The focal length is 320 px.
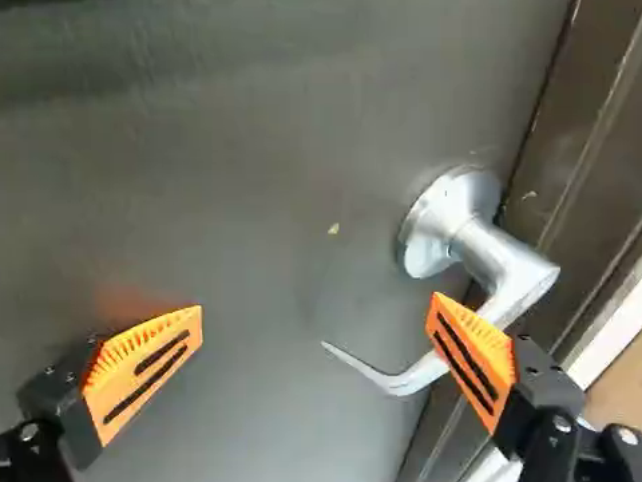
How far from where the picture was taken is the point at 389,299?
0.812ft

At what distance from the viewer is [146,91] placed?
9.7cm

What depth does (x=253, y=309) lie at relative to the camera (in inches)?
6.72

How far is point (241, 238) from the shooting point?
0.466ft

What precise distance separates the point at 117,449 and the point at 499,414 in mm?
192

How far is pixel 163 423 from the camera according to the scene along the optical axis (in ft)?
0.593

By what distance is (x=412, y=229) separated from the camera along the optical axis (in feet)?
0.646

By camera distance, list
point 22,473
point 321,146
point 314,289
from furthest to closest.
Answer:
point 314,289
point 321,146
point 22,473

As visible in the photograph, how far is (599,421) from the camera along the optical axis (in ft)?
3.310

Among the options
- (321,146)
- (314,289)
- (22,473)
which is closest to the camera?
(22,473)

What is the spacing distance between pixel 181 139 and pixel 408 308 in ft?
0.740

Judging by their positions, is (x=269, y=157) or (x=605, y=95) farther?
(x=605, y=95)

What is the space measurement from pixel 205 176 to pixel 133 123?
2.9cm

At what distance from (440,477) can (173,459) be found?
49.6 centimetres

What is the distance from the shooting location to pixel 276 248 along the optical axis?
156mm

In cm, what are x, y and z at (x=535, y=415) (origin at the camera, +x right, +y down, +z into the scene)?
(7.3, 6.0, 11.3)

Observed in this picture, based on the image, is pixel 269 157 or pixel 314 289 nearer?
pixel 269 157

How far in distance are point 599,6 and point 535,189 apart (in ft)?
0.361

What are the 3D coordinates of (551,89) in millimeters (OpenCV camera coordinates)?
(146, -96, 206)

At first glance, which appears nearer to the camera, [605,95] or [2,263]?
[2,263]

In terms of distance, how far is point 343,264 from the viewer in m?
0.191

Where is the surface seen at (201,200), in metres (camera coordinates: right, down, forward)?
(-0.047, -0.016, 0.122)
